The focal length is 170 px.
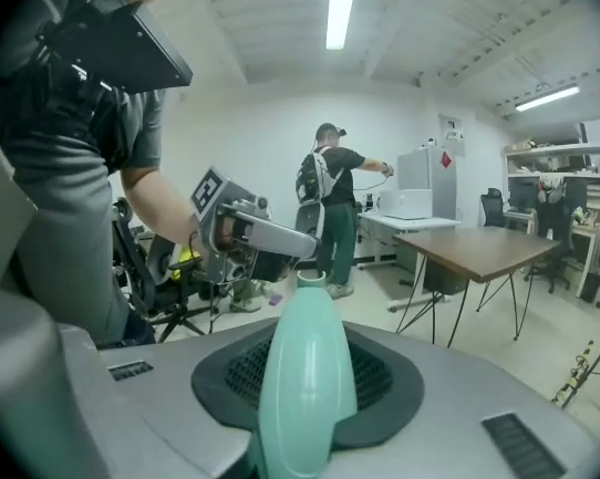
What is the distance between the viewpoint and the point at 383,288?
8.429 ft

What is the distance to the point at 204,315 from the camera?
2.191 m

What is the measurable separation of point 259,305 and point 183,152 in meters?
3.663

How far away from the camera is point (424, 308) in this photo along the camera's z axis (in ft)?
4.268

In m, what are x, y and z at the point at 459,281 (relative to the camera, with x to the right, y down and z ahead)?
(2.357, 0.676, 1.863)

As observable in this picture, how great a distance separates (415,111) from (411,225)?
10.366 ft

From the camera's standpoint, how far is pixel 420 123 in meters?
2.651

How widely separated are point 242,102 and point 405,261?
15.662ft

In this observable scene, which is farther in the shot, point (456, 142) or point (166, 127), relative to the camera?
point (166, 127)

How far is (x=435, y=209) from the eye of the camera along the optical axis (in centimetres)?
227.3

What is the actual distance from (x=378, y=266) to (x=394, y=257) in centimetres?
45.4

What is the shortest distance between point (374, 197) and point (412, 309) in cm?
217.1

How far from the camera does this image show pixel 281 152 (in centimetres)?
304.4

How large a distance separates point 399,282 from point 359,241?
1.166m

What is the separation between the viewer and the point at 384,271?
310.8 cm

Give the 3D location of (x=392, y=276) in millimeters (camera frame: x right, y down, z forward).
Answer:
(1737, 715, 2886)

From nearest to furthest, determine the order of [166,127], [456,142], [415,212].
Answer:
[415,212] < [456,142] < [166,127]

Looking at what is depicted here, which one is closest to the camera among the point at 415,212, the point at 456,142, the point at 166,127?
the point at 415,212

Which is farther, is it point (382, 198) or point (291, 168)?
point (291, 168)

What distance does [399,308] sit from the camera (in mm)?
2019

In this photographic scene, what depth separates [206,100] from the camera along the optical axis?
2809 mm

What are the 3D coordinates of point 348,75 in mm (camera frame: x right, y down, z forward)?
(993, -3498, 2546)
